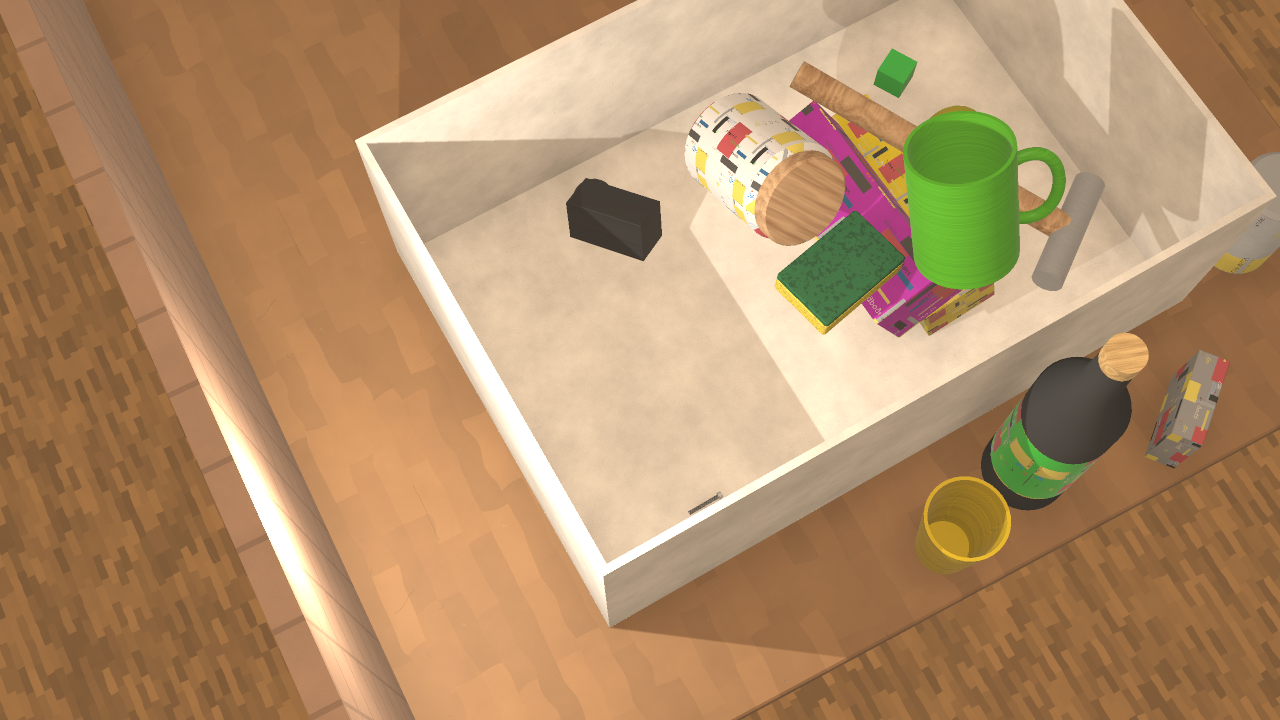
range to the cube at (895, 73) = 4.7 feet
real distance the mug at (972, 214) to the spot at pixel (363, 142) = 1.6 feet
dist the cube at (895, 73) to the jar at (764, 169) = 1.0 feet
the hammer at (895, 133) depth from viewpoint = 4.2 feet
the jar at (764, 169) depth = 3.9 feet
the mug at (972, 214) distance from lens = 3.7 feet
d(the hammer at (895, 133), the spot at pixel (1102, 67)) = 0.6 feet
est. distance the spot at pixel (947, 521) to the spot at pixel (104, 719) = 4.6 feet
